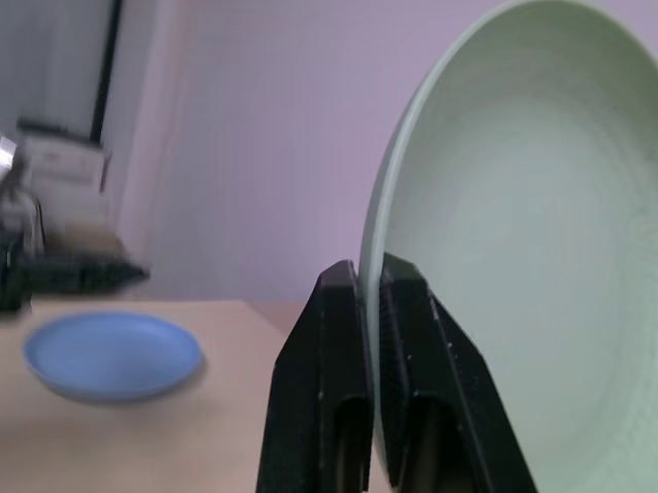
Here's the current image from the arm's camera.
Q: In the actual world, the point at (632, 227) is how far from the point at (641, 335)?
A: 4.4 cm
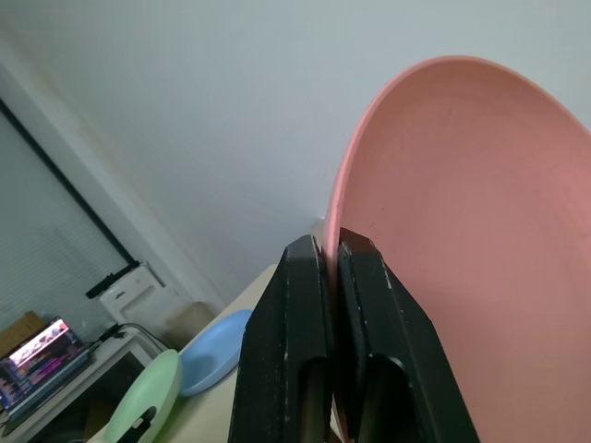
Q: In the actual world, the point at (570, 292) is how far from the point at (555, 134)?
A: 7.3 cm
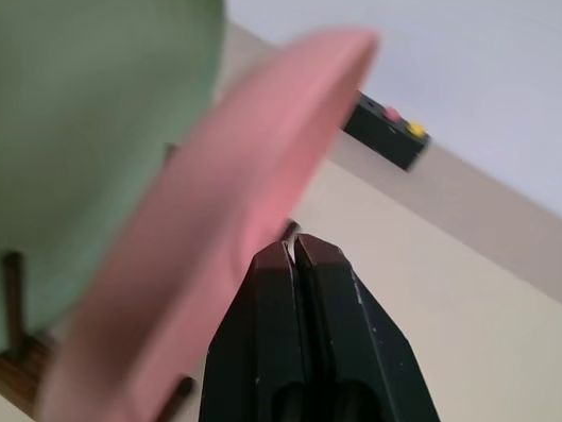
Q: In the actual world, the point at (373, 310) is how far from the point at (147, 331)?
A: 4.1 cm
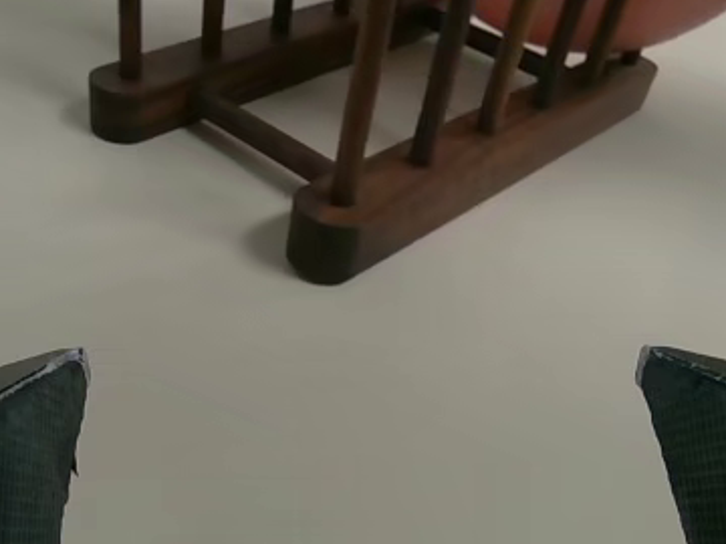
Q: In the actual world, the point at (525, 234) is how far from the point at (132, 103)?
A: 13.6 cm
